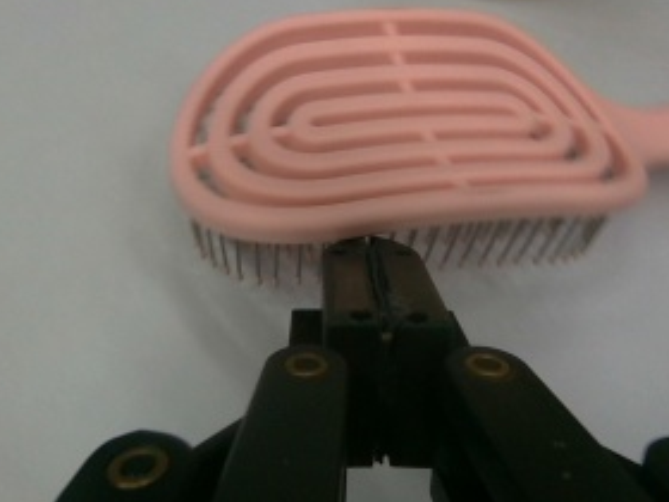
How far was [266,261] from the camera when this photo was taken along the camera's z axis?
12.3cm

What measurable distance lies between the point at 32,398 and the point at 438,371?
0.095m

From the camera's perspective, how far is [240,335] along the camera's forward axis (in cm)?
12.9

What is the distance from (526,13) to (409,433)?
175mm

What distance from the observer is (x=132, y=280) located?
0.429 ft

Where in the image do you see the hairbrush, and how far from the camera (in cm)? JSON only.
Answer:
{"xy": [407, 123], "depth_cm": 10.4}

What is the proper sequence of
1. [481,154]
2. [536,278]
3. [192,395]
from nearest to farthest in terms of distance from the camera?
[481,154]
[192,395]
[536,278]

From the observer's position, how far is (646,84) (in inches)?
7.32

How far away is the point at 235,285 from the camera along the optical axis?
0.438 feet

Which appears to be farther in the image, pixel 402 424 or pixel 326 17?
pixel 326 17

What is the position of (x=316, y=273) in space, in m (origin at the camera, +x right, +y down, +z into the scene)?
(-0.004, 0.005, 0.120)

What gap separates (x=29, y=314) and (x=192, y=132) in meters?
0.065

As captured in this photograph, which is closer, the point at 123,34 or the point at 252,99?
the point at 252,99

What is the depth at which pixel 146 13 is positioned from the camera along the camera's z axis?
0.559ft

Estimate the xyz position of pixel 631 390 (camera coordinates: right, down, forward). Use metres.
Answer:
(0.077, 0.036, 0.136)

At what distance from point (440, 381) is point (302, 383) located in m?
0.020

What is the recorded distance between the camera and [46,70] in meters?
0.155

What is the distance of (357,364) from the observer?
2.98 inches
